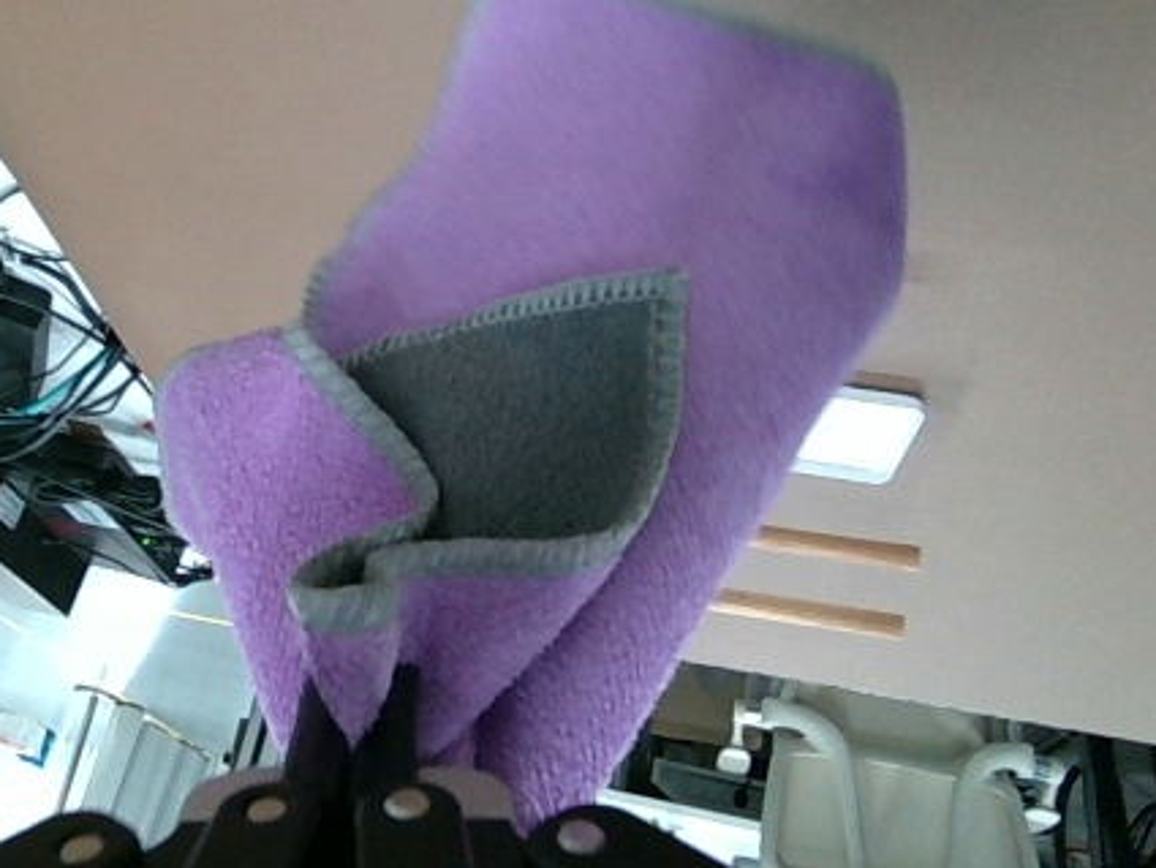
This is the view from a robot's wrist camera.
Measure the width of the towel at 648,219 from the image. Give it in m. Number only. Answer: 0.092
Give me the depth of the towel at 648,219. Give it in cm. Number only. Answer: 19.7
